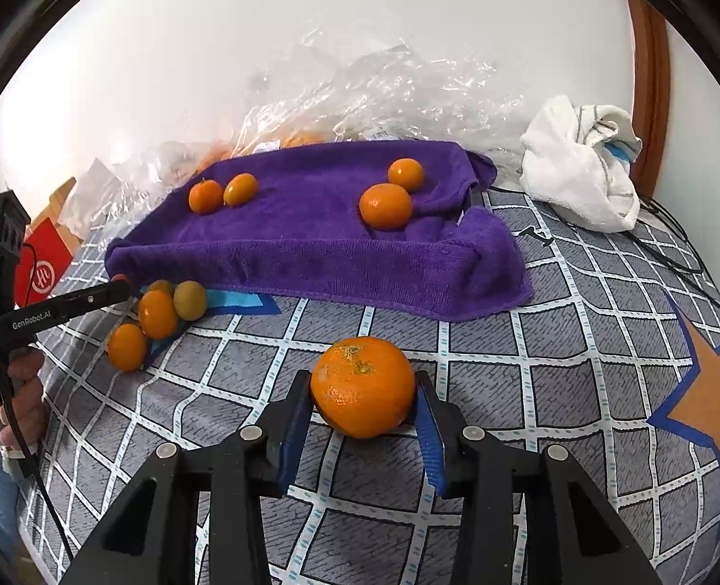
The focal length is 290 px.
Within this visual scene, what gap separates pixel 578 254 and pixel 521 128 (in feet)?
0.791

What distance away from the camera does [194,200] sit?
277 millimetres

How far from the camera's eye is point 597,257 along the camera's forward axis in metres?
0.173

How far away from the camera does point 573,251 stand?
0.180m

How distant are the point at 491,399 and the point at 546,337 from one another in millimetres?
52

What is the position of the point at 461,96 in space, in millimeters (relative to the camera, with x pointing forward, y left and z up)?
(311, -137, 270)

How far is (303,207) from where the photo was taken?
26.2 cm

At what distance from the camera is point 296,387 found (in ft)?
0.337

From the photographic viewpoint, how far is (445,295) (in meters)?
0.148

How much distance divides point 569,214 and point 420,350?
197 mm

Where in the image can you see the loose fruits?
[158, 312]

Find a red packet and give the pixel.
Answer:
(44, 274)

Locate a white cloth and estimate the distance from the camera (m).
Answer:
(581, 163), 0.170 m

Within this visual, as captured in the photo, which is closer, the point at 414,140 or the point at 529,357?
the point at 529,357

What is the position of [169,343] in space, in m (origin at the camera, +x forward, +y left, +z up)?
(0.168, 0.133, -0.035)

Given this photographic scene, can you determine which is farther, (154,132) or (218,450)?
(154,132)

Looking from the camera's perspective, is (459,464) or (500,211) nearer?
(459,464)

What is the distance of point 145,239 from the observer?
24.6 cm

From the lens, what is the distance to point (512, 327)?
0.143 meters

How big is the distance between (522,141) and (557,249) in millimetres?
186
